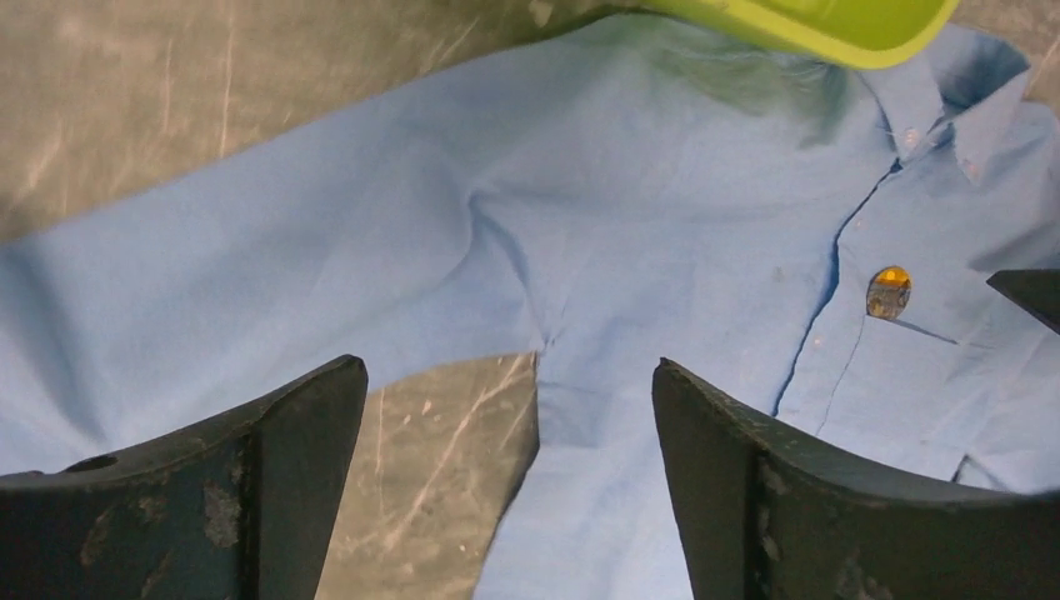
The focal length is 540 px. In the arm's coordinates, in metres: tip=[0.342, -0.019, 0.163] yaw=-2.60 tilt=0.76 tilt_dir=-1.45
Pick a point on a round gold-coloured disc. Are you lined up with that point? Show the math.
Round gold-coloured disc: pixel (893, 284)
Spot straight below the gripper: (418, 284)
Error right in the image ≈ 0.369 m
Error up in the image ≈ -0.020 m
Image right, in the arm's axes = (cos(yaw), sin(yaw)) = (cos(-2.60), sin(-2.60)) = (-0.857, -0.516)
Image up, in the arm's axes = (-sin(yaw), cos(yaw)) = (0.516, -0.857)
Move = error right × image right + error up × image up = 0.369 × (-0.857, -0.516) + (-0.020) × (0.516, -0.857) = (-0.327, -0.173) m
Target = tip + move = (0.342, -0.019) + (-0.327, -0.173) = (0.015, -0.192) m
Distance to move = √((-0.327)² + (-0.173)²) = 0.370 m
Lined up (within 0.02 m)? 0.370 ≥ 0.02, so no
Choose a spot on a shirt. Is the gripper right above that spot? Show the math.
Shirt: pixel (634, 194)
Spot straight below the gripper: (418, 284)
Error right in the image ≈ 0.117 m
Error up in the image ≈ 0.047 m
Image right, in the arm's axes = (cos(yaw), sin(yaw)) = (cos(-2.60), sin(-2.60)) = (-0.857, -0.516)
Image up, in the arm's axes = (-sin(yaw), cos(yaw)) = (0.516, -0.857)
Move = error right × image right + error up × image up = 0.117 × (-0.857, -0.516) + 0.047 × (0.516, -0.857) = (-0.076, -0.101) m
Target = tip + move = (0.342, -0.019) + (-0.076, -0.101) = (0.266, -0.120) m
Distance to move = √((-0.076)² + (-0.101)²) = 0.126 m
Lined up (within 0.02 m)? 0.126 ≥ 0.02, so no
